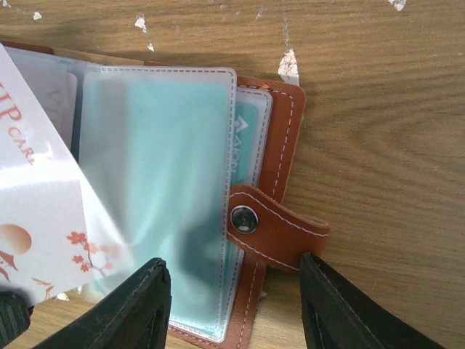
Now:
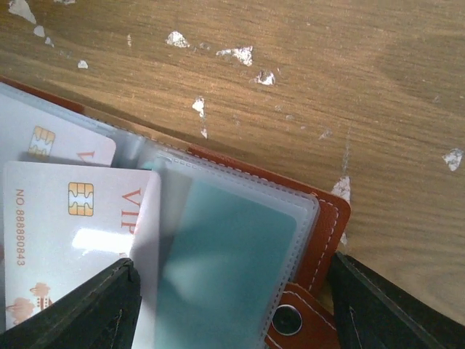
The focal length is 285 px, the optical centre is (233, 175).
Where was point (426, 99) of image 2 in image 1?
out of view
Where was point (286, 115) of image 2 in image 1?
[220, 5]
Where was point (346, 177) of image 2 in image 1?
[290, 51]
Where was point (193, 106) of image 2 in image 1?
[136, 24]
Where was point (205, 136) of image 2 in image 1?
[152, 49]
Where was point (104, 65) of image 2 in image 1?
[54, 10]
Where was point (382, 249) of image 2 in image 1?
[341, 115]
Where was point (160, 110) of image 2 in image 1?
[109, 37]
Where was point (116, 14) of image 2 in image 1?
out of view
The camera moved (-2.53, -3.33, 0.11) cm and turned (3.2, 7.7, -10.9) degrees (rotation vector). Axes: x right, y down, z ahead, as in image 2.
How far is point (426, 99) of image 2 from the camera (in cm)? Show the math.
In image 1: out of view, so can't triangulate
Depth: about 9.1 cm
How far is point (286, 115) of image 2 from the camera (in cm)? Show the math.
In image 1: (220, 5)
Lens distortion: small
Without the rotation = (220, 5) rotated by (-3.2, -7.7, 10.9) degrees = (213, 22)
Shift in y = 22 - 115 = -93 px
Pixels from centre = 22 - 175 = -153 px
Depth = (focal length * move down - pixels from centre * move ahead) / shift = (285 * (-3.33) - (-153) * 0.11) / (-93) = (-949.05 - (-16.83)) / (-93) = -932.22 / (-93) = 10.0 cm
